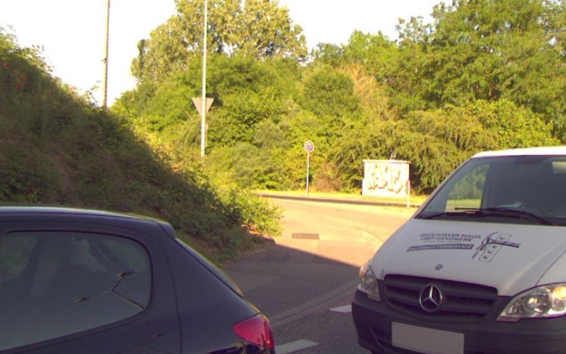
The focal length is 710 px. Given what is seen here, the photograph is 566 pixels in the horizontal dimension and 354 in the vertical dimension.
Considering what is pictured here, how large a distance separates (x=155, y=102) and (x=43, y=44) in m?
61.4

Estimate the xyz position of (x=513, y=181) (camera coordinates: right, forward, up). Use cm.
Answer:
(228, 702, -5)

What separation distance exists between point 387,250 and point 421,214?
61 cm

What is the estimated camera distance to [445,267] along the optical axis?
5.06m

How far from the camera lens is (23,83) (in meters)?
13.1

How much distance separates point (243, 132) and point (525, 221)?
145ft

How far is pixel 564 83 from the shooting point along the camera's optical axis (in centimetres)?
4440

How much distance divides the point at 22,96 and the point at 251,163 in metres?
33.8

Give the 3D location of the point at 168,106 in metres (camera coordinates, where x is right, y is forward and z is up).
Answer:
(-9.03, 55.50, 5.32)

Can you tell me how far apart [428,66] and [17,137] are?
50.5 metres

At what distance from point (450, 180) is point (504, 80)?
43.6m

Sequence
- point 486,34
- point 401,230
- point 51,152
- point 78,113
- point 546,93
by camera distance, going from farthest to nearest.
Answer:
point 486,34 → point 546,93 → point 78,113 → point 51,152 → point 401,230

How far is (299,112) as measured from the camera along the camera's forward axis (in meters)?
47.7

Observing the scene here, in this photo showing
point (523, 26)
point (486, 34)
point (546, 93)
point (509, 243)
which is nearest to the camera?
point (509, 243)

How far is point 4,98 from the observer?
12.0 m

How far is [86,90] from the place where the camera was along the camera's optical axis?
51.2 feet

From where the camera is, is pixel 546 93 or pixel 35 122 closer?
pixel 35 122

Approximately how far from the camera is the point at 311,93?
164ft

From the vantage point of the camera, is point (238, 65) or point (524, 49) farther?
point (238, 65)

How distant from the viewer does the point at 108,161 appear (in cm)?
1127

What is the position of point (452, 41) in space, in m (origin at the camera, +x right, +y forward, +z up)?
(12.78, 53.30, 9.84)

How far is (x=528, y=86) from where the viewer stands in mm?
47213

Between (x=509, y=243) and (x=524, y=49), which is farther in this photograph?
(x=524, y=49)
